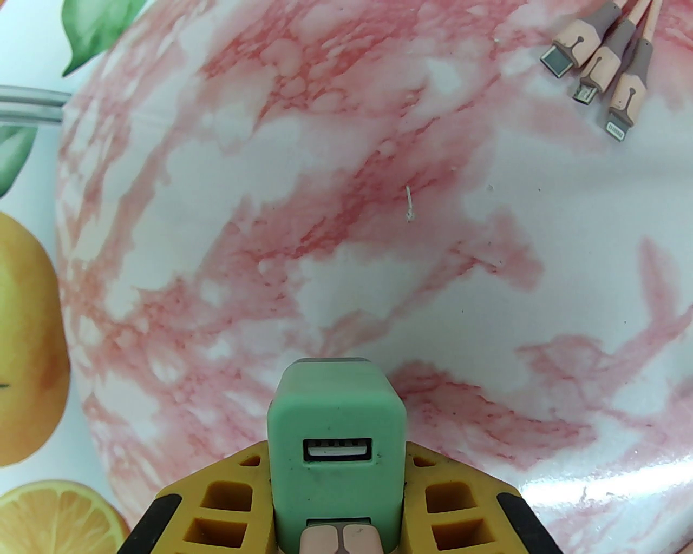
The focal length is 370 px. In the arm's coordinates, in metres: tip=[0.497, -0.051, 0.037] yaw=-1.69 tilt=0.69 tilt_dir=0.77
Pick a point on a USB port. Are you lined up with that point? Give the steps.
USB port: pixel (316, 449)
Going straight down, the gripper lands at: (362, 411)
Offset right in the picture ≈ 0.016 m (as if seen from straight overhead; perspective puts the point's pixel left of the landing spot)
Offset up in the picture ≈ 0.016 m (as if seen from straight overhead; perspective puts the point's pixel below the landing spot)
Picture right, in the arm's axes = (cos(yaw), sin(yaw)) = (cos(-1.69), sin(-1.69)) = (-0.119, -0.993)
Picture up, in the arm's axes = (-sin(yaw), cos(yaw)) = (0.993, -0.119)
Move = offset right × picture right + offset up × picture up = 0.016 × (-0.119, -0.993) + 0.016 × (0.993, -0.119) = (0.014, -0.018) m
Target = tip + move = (0.497, -0.051) + (0.014, -0.018) = (0.511, -0.069) m
Distance to move = √(0.014² + (-0.018)²) = 0.023 m
Lined up (within 0.02 m)? 0.023 ≥ 0.02, so no
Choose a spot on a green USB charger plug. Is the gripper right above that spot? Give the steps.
Green USB charger plug: pixel (335, 414)
Going straight down, the gripper lands at: (362, 411)
Offset right in the picture ≈ 0.018 m (as if seen from straight overhead; perspective puts the point's pixel left of the landing spot)
Offset up in the picture ≈ 0.023 m
Picture right, in the arm's axes = (cos(yaw), sin(yaw)) = (cos(-1.69), sin(-1.69)) = (-0.119, -0.993)
Picture up, in the arm's axes = (-sin(yaw), cos(yaw)) = (0.993, -0.119)
Move = offset right × picture right + offset up × picture up = 0.018 × (-0.119, -0.993) + 0.023 × (0.993, -0.119) = (0.021, -0.021) m
Target = tip + move = (0.497, -0.051) + (0.021, -0.021) = (0.518, -0.072) m
Distance to move = √(0.021² + (-0.021)²) = 0.030 m
Lined up (within 0.02 m)? 0.030 ≥ 0.02, so no
